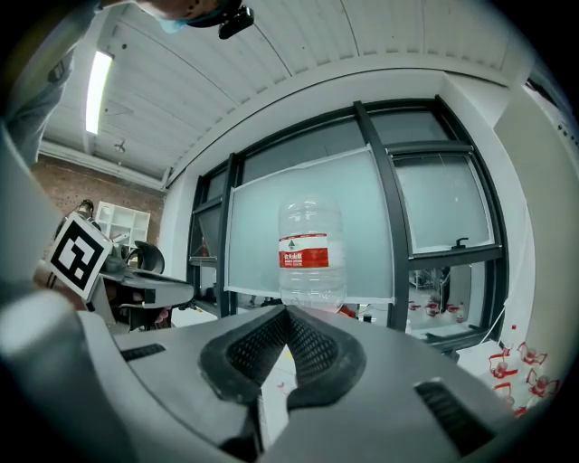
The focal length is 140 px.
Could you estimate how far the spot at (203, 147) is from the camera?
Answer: About 1518 mm.
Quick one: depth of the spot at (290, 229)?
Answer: 425 mm from the camera.
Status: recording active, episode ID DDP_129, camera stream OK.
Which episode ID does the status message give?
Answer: DDP_129
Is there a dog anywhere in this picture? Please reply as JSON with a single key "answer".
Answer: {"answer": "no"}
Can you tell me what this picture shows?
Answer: A wide-angle view past a gripper's dark jaws shows a clear plastic container with a red and white label in front of large dark-framed windows in a white room.
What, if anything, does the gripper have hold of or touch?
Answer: Nothing is clearly held in the gripper's jaws, though something lies just beyond their tips.
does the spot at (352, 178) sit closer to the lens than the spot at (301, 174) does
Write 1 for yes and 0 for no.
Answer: 1
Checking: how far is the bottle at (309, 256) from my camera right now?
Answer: Approximately 381 mm.
